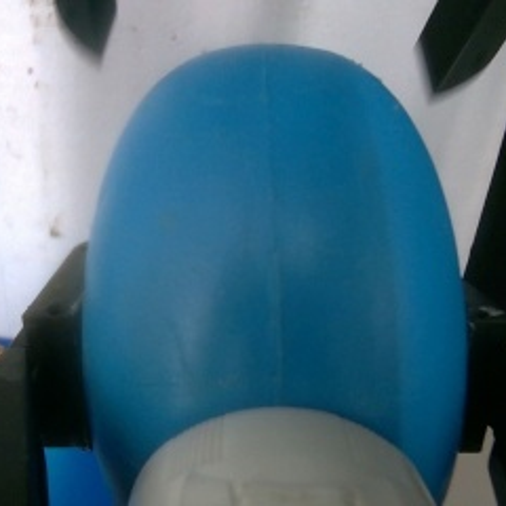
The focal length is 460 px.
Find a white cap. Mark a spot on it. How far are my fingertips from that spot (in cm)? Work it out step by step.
Where the fingertips would meet: at (239, 283), depth ≈ 11.4 cm
White cap: at (270, 456), depth ≈ 5.5 cm
Ahead = object depth - fingertip depth = 5.5 - 11.4 = -5.9 cm
Right of the fingertips ≈ -0.1 cm
Down from the fingertips ≈ 1.7 cm
Distance = √(ahead² + right² + down²) = √((-5.9)² + (-0.1)² + 1.7²) = 6.1 cm
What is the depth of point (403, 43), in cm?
23.6
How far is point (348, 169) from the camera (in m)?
0.073
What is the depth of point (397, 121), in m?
0.079
